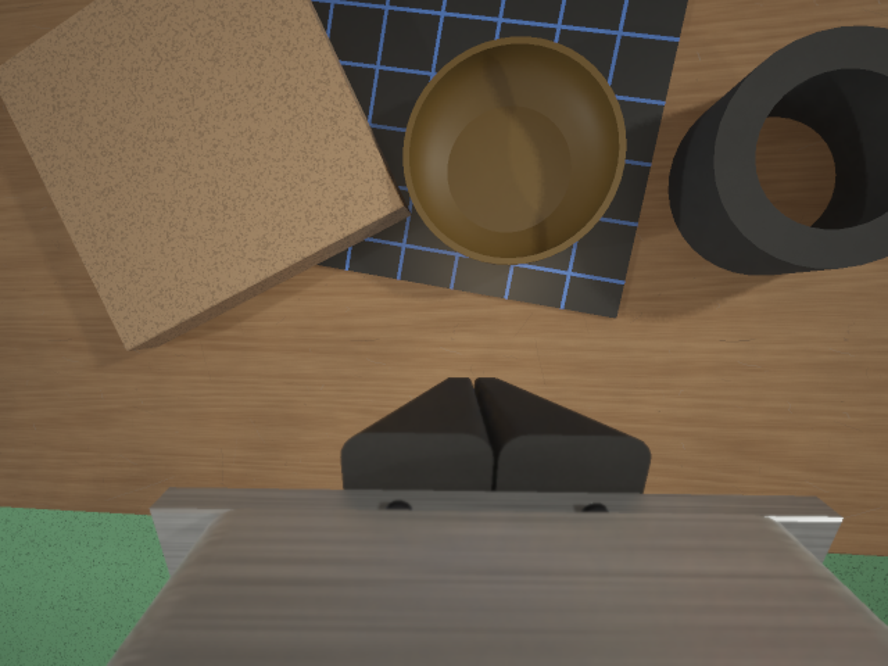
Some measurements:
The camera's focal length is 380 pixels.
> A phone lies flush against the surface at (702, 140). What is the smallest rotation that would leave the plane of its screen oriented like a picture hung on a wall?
Roughly 0 degrees.
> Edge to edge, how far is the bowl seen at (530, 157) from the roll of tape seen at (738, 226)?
Roughly 39 millimeters.
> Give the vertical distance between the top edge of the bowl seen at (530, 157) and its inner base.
Roughly 27 millimeters.
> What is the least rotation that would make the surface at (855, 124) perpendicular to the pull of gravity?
Roughly 90 degrees.
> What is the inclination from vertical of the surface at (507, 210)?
Roughly 90 degrees.
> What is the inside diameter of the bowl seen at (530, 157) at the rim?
Roughly 117 millimeters.
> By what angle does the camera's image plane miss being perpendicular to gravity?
Roughly 8 degrees.
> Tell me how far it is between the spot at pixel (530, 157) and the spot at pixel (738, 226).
Roughly 120 millimeters.
